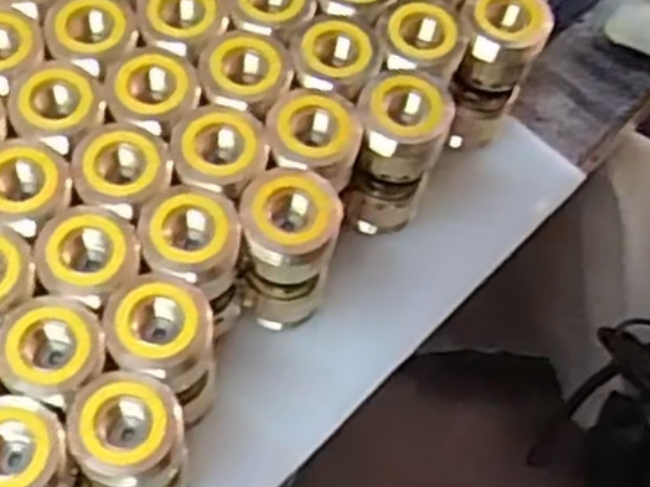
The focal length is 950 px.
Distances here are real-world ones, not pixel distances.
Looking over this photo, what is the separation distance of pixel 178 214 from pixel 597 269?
347mm

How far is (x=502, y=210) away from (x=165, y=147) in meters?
0.188

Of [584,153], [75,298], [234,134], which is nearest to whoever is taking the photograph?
[75,298]

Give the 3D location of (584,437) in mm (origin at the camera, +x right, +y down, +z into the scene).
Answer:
(155, 117, 578)

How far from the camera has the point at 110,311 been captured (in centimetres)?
37.4

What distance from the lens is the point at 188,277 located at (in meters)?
0.378

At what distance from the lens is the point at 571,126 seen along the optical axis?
53.7 centimetres

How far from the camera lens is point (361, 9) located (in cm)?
44.5

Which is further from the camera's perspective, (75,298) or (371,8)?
(371,8)

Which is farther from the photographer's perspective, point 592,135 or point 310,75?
point 592,135

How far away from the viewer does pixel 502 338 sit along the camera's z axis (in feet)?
2.867

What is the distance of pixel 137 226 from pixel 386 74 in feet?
0.432

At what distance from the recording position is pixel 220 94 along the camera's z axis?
0.417 m

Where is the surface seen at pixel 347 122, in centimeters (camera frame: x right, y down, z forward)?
(1.0, -5.4, 42.2)

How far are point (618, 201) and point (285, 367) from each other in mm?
292

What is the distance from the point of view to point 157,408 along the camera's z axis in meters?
0.354

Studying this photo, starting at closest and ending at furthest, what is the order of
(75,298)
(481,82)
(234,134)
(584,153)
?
(75,298)
(234,134)
(481,82)
(584,153)

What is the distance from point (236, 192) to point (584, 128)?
0.754ft

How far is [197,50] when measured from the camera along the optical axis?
434 millimetres

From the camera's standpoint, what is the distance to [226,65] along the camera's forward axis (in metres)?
0.429

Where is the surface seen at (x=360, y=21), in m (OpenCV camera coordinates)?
(0.016, -0.104, 0.446)

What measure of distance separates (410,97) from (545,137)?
134mm

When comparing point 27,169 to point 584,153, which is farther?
point 584,153
